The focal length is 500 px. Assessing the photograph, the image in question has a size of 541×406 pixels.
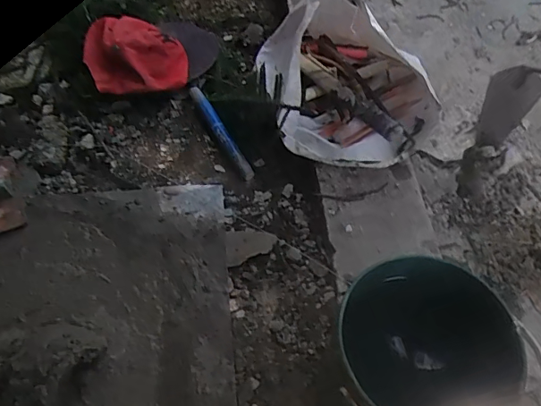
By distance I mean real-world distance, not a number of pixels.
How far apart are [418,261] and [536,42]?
124.3cm

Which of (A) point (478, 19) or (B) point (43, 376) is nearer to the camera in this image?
(B) point (43, 376)

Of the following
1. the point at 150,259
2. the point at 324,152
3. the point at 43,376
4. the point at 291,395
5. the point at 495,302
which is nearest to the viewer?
the point at 495,302

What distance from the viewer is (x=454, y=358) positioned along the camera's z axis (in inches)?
19.17

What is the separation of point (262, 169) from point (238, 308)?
261 millimetres

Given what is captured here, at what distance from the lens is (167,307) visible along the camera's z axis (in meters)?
0.724

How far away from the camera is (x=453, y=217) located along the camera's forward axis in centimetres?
108.1

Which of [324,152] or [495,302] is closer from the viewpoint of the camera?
[495,302]

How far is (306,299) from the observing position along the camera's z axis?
73.3 cm

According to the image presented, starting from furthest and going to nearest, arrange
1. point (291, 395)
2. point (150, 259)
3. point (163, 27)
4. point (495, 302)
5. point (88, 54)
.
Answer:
point (163, 27) → point (88, 54) → point (150, 259) → point (291, 395) → point (495, 302)

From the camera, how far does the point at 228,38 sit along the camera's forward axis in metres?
1.119

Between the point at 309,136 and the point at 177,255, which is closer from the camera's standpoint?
the point at 177,255

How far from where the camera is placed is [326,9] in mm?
799

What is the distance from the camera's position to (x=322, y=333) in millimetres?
699

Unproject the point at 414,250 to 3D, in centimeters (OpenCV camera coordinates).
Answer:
(22.0, 7.3, 76.9)

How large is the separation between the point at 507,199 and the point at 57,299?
921 millimetres

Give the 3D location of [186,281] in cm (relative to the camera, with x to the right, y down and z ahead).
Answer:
(-12.5, 11.6, 74.7)

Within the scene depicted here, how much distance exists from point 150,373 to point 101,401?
0.070m

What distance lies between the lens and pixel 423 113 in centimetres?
91.8

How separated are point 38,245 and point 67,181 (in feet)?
0.454

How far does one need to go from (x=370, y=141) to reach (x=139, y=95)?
0.432 metres

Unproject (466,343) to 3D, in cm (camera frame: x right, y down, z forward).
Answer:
(18.8, 13.5, 48.2)

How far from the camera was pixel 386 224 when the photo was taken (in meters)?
0.786
